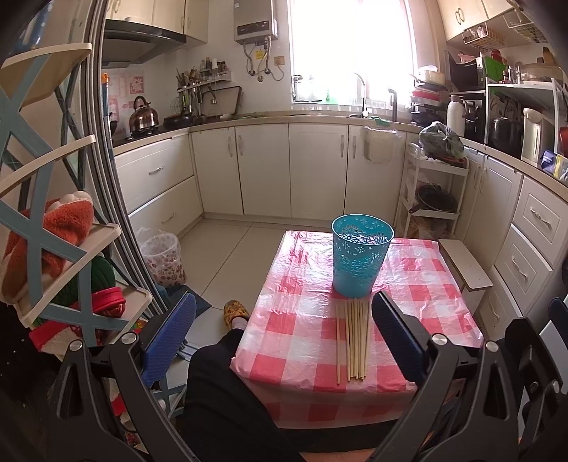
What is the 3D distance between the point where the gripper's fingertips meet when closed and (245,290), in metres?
1.018

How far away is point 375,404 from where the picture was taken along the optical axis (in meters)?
0.279

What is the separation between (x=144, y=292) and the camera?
1.266 feet

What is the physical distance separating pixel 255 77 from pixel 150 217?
1.429m

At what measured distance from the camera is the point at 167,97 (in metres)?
1.614

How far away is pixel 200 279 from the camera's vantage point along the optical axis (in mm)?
1166

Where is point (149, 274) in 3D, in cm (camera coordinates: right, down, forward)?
(-43.5, 14.2, 61.1)

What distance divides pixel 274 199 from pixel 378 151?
0.777m

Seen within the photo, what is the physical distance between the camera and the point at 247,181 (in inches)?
59.55

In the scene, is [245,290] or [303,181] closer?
[245,290]

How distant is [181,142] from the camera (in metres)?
1.345

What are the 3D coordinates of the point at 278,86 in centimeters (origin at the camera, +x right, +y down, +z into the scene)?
(-2.9, -123.1, 157.0)

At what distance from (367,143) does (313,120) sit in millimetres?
355

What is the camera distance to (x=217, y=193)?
161.8 cm

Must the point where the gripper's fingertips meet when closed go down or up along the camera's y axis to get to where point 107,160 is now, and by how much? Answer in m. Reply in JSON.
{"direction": "up", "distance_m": 0.216}

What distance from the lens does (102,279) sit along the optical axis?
32.1 centimetres

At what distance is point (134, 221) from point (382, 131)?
1451 millimetres

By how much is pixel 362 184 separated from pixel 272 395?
4.216 feet

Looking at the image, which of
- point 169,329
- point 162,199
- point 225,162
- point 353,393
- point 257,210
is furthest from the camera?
point 257,210

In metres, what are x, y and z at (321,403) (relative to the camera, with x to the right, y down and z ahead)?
(0.070, 0.312, 0.300)

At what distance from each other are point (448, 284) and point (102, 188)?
0.935 m

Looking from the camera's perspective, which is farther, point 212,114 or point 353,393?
point 212,114

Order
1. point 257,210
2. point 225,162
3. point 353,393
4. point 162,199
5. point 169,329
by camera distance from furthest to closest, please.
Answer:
point 257,210 → point 225,162 → point 162,199 → point 353,393 → point 169,329

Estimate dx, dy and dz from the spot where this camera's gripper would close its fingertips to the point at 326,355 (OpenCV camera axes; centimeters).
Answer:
(8.0, 19.2, 21.5)

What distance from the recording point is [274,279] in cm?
53.3

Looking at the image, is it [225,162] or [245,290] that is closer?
[245,290]

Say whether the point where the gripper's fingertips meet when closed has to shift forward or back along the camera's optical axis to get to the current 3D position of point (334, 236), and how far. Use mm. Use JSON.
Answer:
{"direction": "forward", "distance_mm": 298}
